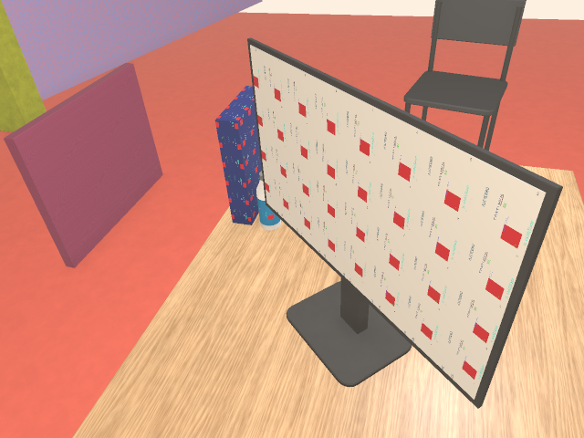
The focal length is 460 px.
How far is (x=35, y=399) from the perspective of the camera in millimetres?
1593

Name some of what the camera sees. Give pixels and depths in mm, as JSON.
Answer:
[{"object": "box", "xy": [240, 155], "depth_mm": 1076}, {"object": "monitor", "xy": [396, 226], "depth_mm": 638}]

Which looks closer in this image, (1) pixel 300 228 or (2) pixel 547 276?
(1) pixel 300 228

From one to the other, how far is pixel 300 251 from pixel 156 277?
1.13m

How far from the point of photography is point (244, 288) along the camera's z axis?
1.03 meters

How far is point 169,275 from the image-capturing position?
2.04m

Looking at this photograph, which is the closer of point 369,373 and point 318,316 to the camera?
point 369,373

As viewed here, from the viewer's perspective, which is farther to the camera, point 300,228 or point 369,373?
point 300,228

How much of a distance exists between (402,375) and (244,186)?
1.863ft

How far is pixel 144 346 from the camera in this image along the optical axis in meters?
0.92

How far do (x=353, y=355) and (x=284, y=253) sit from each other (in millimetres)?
333

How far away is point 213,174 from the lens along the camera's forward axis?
2693mm

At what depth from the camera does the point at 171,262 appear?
2111 millimetres

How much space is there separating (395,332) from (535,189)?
532 millimetres

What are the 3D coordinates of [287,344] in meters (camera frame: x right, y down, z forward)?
(-0.008, 0.246, 0.901)

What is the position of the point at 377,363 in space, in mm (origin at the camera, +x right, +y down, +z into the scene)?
(157, 266, 844)

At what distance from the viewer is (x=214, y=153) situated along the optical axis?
113.72 inches

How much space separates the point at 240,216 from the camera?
1196 mm
